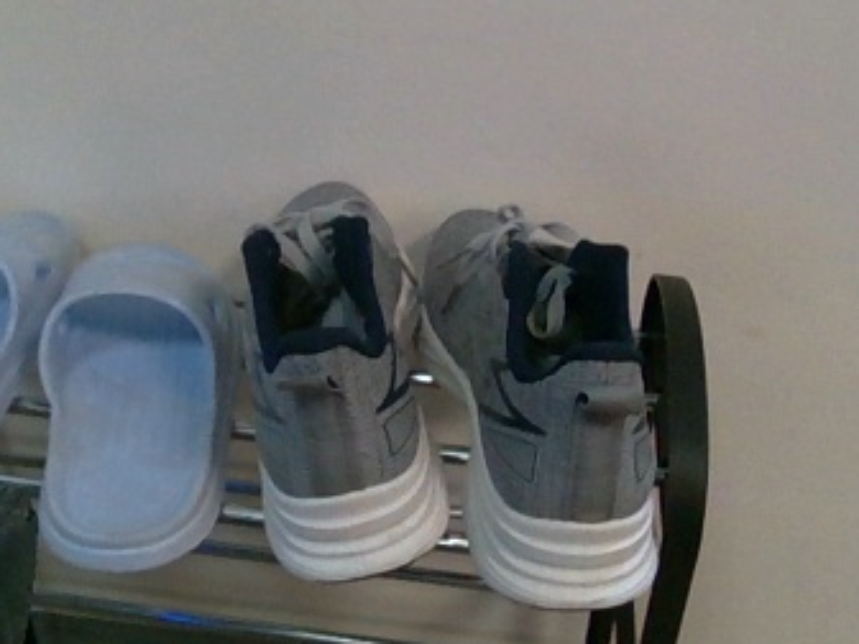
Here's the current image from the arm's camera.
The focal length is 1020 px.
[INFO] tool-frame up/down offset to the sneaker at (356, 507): 21.9 cm down
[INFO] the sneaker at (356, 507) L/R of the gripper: Left
